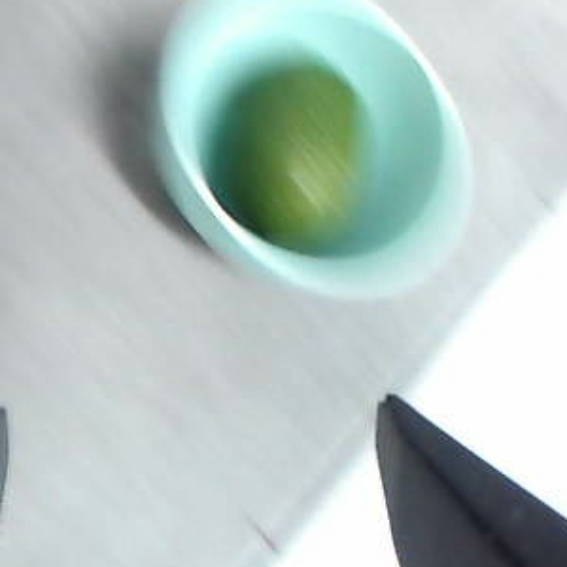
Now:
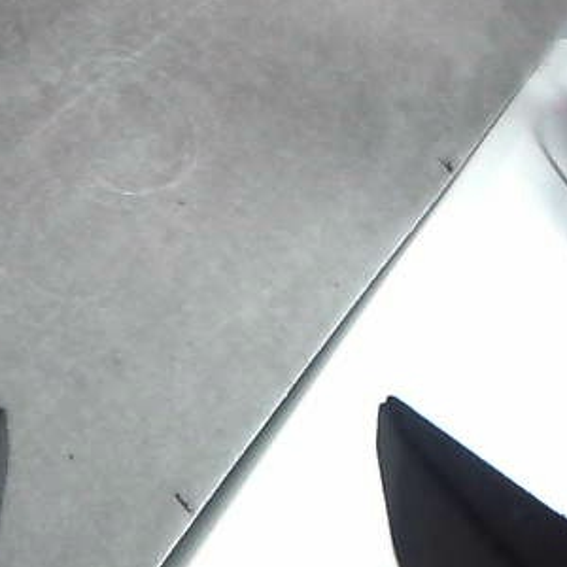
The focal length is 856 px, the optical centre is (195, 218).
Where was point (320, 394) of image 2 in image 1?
hidden
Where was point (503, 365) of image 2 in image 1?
out of view
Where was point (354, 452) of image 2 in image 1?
hidden
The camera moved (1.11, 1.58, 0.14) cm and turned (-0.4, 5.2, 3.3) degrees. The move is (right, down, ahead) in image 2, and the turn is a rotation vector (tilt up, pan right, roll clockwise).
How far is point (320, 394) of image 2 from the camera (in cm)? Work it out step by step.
In image 1: hidden, so can't triangulate
Depth ≈ 35.9 cm
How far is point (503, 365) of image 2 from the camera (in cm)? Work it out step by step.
In image 1: out of view, so can't triangulate
Depth ≈ 41.0 cm
